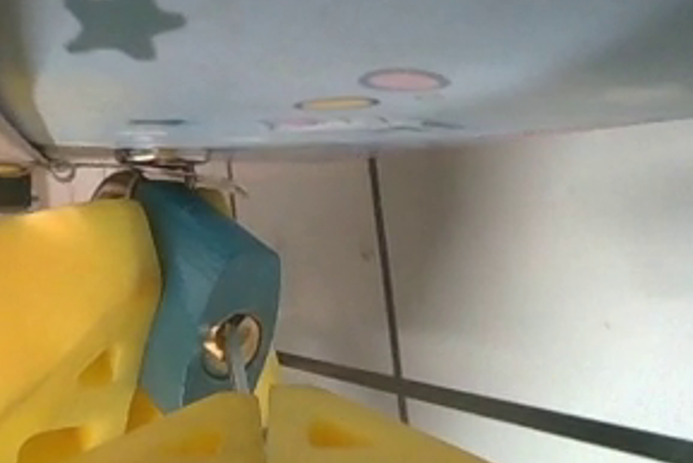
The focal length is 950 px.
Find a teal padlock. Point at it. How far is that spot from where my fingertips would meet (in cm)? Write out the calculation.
Where the fingertips would meet: pixel (264, 441), depth ~ 9.3 cm
Teal padlock: pixel (221, 274), depth ~ 10.7 cm
Forward = object depth - fingertip depth = 10.7 - 9.3 = 1.4 cm
Right of the fingertips ~ -0.5 cm
Down from the fingertips ~ -1.4 cm
Straight-line distance = sqrt(forward**2 + right**2 + down**2) = sqrt(1.4**2 + (-0.5)**2 + (-1.4)**2) = 2.0 cm
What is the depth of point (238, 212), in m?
0.303
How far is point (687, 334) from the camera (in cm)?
13.2
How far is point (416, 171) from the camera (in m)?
0.198
